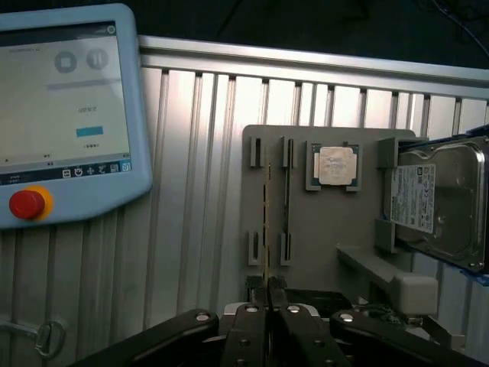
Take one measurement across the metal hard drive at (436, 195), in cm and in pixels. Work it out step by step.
Physical size ~ 10.3 cm
Endpoints: (436, 141), (436, 257)
Size in the image = 257 - 141 = 116 px
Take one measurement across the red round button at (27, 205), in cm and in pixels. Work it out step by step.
Physical size ~ 2.9 cm
Endpoints: (27, 189), (27, 219)
Size in the image = 219 - 189 = 30 px
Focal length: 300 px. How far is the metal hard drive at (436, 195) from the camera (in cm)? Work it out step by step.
Depth = focal length * physical size / size in the image = 300 * 10.3 / 116 = 26.6 cm
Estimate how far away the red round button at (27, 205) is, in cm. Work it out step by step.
Depth = focal length * physical size / size in the image = 300 * 2.9 / 30 = 29.0 cm
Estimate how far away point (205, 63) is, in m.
0.358
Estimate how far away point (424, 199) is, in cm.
27.7
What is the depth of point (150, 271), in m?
0.360
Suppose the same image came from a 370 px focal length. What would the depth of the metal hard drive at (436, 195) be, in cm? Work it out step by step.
Depth = focal length * physical size / size in the image = 370 * 10.3 / 116 = 32.9 cm
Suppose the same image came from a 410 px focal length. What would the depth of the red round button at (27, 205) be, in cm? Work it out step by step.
Depth = focal length * physical size / size in the image = 410 * 2.9 / 30 = 39.6 cm
